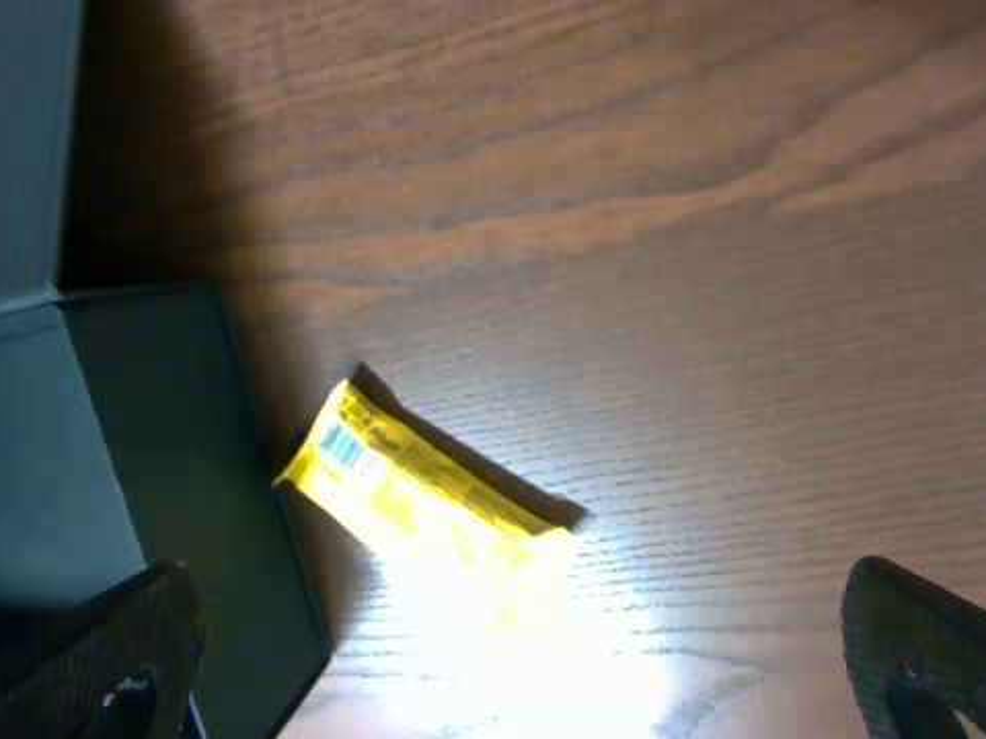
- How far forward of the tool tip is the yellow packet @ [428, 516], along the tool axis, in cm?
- 14.3 cm more.
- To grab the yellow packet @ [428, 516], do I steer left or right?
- Left for the yellow packet @ [428, 516].
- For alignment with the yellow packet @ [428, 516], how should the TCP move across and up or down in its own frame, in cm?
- Go 3.4 cm to the left and 9.2 cm down.
